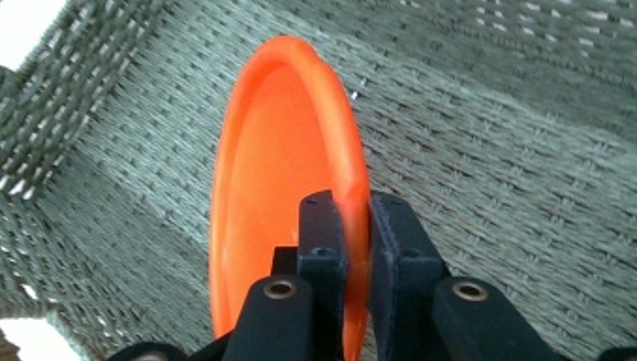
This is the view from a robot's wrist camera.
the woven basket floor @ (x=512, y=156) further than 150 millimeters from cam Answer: Yes.
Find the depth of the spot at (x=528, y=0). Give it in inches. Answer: That's 7.6 inches.
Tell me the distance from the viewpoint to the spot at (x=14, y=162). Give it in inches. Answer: 11.3 inches from the camera.
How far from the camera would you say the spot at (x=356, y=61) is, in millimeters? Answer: Maybe 258 millimeters.
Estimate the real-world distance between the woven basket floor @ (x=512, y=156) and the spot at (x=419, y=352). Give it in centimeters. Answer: Looks like 16.6 centimeters.
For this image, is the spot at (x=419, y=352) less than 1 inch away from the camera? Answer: No.
